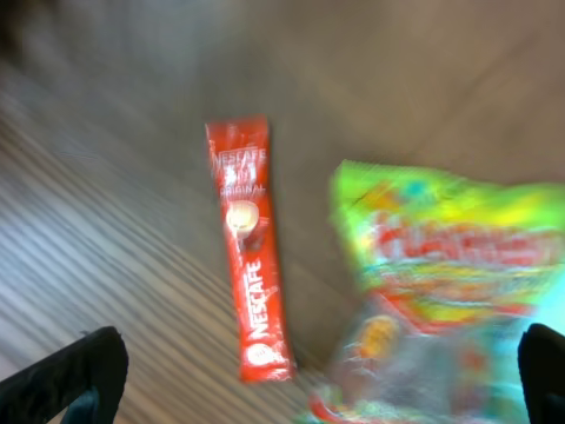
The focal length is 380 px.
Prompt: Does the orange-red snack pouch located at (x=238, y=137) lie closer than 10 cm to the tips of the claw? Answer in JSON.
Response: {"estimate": false}

